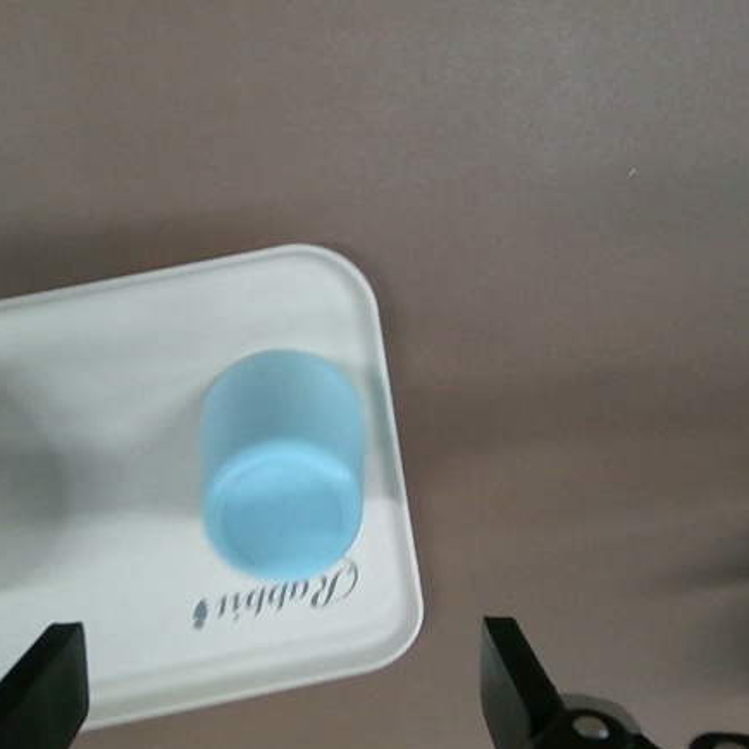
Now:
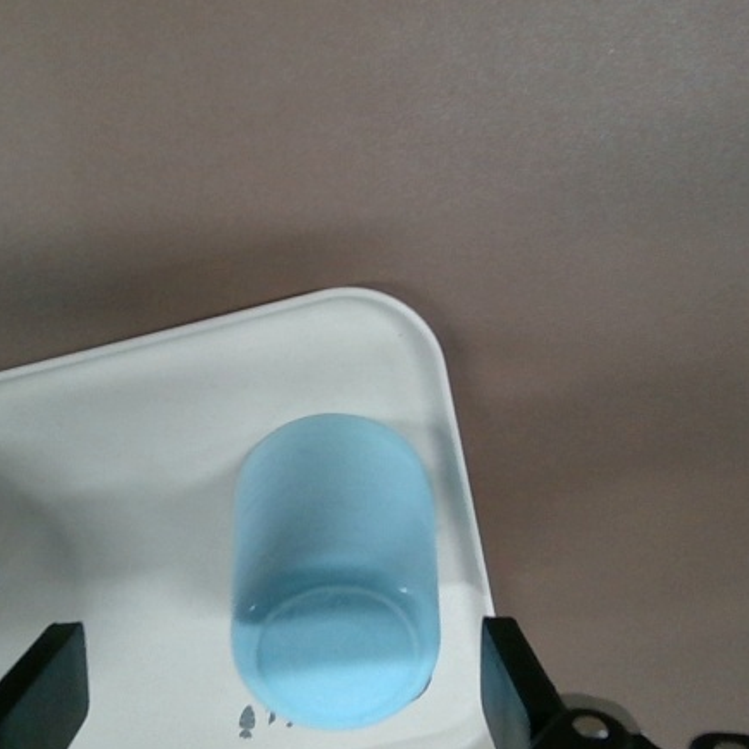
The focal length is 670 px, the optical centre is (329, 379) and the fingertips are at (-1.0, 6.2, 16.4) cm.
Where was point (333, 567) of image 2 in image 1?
[284, 448]
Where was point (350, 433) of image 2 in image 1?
[299, 363]
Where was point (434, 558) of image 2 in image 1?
[362, 470]
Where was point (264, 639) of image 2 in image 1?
[228, 500]
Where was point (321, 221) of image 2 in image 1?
[283, 189]
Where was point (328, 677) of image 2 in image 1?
[275, 536]
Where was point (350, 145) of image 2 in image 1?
[310, 130]
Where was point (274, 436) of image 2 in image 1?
[236, 365]
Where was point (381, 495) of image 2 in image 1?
[322, 409]
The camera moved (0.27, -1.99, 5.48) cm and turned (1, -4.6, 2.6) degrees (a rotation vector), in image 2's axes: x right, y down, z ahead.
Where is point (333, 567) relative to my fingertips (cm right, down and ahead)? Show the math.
In image 1: (284, 448)
Lens distortion: small
With the camera's turn undone = (284, 448) rotated by (-1, 4.6, -2.6) degrees = (341, 460)
Parallax in y = 460 - 567 = -107 px
Pixels from centre = 460 - 379 = 81 px
Depth = (focal length * move down - pixels from centre * move ahead) / parallax = (670 * (-1.99) - 81 * 5.48) / (-107) = (-1333.3 - 443.88) / (-107) = -1777.18 / (-107) = 16.6 cm
Right of the camera = (x - centre x) * depth / focal length = (333 - 329) * 16.6 / 670 = 0.1 cm
Down from the camera = (y - centre y) * depth / focal length = (567 - 379) * 16.6 / 670 = 4.7 cm
From the fingertips = (right, down, depth) - fingertips = (0.1, 4.7, 16.6) - (-1.0, 6.2, 16.4) = (1.1, -1.5, 0.2) cm
Between the fingers? maybe
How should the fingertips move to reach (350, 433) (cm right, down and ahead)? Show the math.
In image 1: (299, 363)
Lens distortion: small
With the camera's turn undone = (299, 363) rotated by (-1, 4.6, -2.6) degrees = (352, 375)
Parallax in y = 375 - 433 = -58 px
Pixels from centre = 375 - 379 = -4 px
Depth = (focal length * move down - pixels from centre * move ahead) / parallax = (670 * (-1.99) - (-4) * 5.48) / (-58) = (-1333.3 - (-21.92)) / (-58) = -1311.38 / (-58) = 22.6 cm
Right of the camera = (x - centre x) * depth / focal length = (350 - 329) * 22.6 / 670 = 0.7 cm
Down from the camera = (y - centre y) * depth / focal length = (433 - 379) * 22.6 / 670 = 1.8 cm
From the fingertips = (right, down, depth) - fingertips = (0.7, 1.8, 22.6) - (-1.0, 6.2, 16.4) = (1.7, -4.4, 6.2) cm
Between the fingers? no
